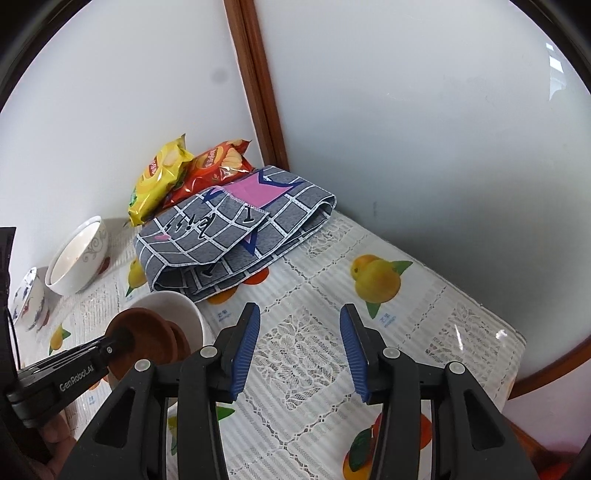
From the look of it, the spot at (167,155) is 34 cm from the camera.
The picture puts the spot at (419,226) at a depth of 36 cm.
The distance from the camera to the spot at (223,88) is 42 cm.
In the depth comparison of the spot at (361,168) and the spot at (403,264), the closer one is the spot at (403,264).
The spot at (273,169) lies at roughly 37 cm from the camera.
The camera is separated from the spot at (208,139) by 47 cm.
